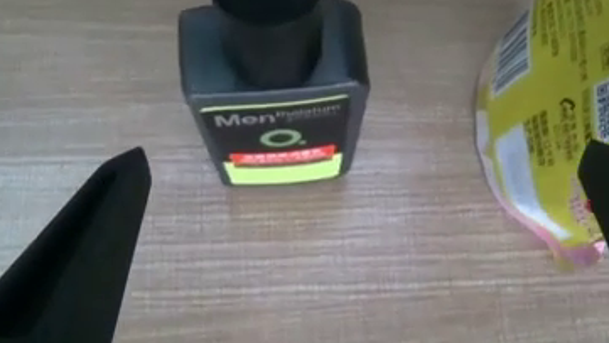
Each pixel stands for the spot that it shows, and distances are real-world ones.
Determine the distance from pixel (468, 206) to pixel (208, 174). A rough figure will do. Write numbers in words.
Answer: fourteen centimetres
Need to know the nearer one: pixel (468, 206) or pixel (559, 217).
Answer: pixel (559, 217)
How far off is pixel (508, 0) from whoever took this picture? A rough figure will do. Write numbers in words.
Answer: thirty-three centimetres
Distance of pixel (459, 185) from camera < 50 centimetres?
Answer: yes
